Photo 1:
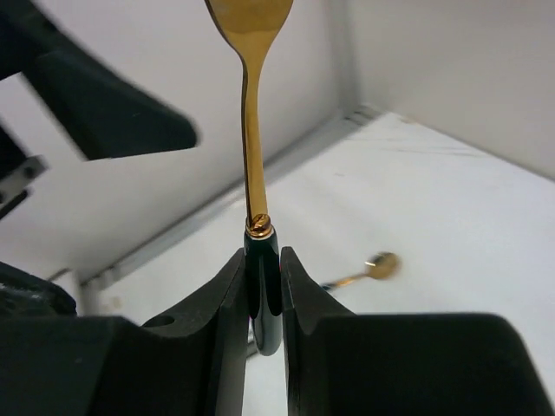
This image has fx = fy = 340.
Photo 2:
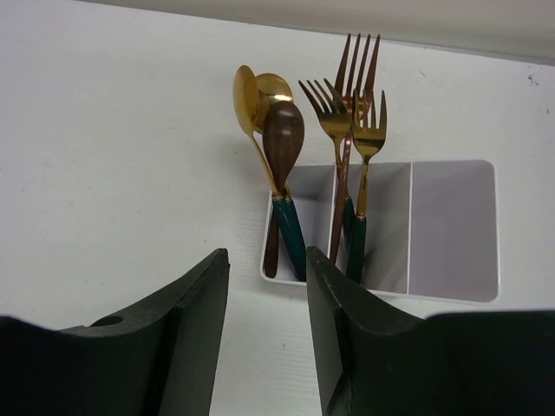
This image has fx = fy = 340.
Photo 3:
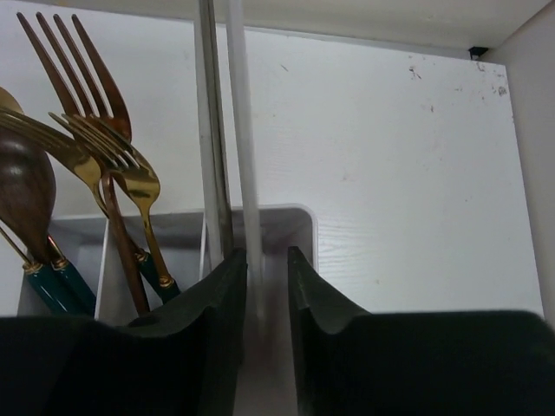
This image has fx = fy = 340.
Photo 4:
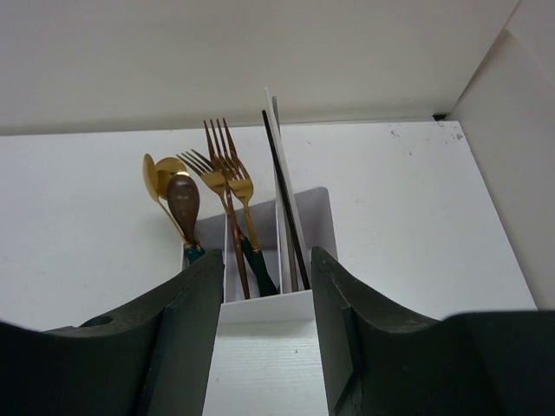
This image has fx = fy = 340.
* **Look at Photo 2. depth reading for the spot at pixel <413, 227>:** 0.339 metres
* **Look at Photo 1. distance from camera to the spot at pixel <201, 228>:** 0.679 metres
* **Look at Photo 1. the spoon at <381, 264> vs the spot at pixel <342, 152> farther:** The spot at pixel <342, 152>
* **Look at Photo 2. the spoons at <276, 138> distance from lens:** 0.256 metres
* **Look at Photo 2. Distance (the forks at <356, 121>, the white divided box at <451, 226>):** 0.108 metres
